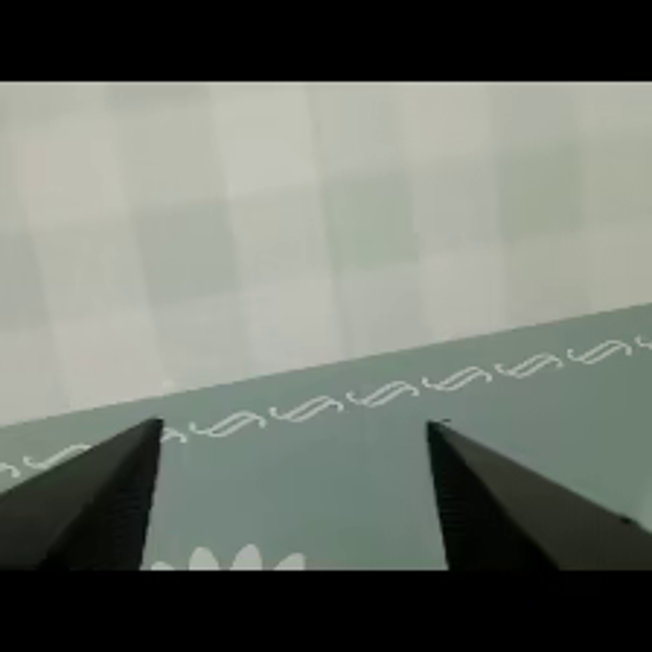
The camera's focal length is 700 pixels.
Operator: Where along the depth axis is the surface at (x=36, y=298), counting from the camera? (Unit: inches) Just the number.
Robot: 11.2
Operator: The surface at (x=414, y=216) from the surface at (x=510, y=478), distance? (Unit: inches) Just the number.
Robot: 8.8
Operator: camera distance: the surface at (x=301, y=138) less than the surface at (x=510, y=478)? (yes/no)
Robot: no
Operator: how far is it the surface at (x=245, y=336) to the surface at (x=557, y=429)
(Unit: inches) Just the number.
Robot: 6.1
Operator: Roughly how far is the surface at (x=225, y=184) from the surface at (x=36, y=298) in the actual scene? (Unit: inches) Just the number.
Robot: 3.5
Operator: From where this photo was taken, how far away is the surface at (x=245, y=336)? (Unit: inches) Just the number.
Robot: 11.8
